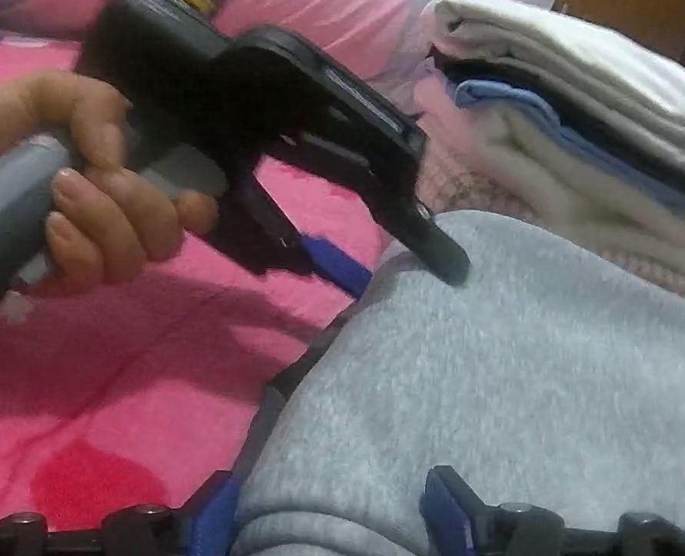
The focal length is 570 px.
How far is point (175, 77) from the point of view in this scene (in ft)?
0.644

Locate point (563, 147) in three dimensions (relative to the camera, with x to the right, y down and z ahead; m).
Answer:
(0.135, -0.083, 0.332)

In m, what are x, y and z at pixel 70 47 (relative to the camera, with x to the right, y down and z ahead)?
(-0.397, -0.354, 0.740)

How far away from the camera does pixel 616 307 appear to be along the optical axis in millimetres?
218

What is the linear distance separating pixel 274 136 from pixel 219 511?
0.138 metres

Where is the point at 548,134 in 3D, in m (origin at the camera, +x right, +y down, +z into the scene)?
(0.124, -0.089, 0.328)

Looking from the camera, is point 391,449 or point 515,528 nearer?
point 515,528

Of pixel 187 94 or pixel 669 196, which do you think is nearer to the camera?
pixel 187 94

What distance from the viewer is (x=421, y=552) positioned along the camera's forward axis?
10.7 cm

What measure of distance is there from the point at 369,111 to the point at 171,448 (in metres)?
0.133

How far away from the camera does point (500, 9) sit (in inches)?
12.31

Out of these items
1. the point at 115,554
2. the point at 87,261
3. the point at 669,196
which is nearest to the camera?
the point at 115,554

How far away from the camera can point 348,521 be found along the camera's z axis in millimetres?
109

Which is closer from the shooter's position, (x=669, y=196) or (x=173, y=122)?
(x=173, y=122)

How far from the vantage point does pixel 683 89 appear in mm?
322

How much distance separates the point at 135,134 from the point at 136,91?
21 mm

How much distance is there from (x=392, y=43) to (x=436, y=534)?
2.546 feet

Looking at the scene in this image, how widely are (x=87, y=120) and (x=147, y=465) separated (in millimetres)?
120

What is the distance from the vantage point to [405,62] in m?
0.801

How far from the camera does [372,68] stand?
2.618 ft

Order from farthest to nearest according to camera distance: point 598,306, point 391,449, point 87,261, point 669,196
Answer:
point 669,196, point 598,306, point 87,261, point 391,449

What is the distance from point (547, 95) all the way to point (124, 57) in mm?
243

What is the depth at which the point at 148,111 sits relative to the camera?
20.7cm
